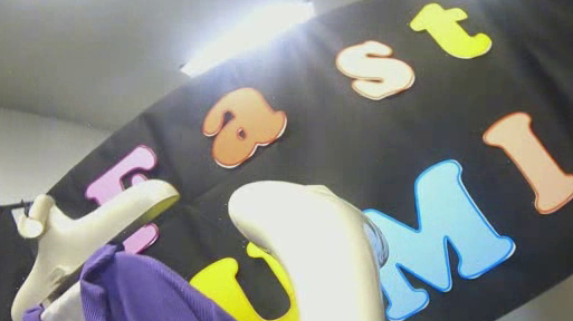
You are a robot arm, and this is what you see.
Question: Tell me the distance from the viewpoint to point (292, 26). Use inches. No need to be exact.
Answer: 46 in.

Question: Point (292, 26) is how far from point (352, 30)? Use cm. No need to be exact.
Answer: 20 cm.

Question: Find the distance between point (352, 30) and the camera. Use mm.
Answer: 1088 mm.

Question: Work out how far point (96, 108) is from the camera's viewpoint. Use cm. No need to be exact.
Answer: 325 cm.

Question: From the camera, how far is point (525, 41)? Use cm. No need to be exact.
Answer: 90 cm.

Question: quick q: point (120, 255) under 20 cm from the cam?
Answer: No.

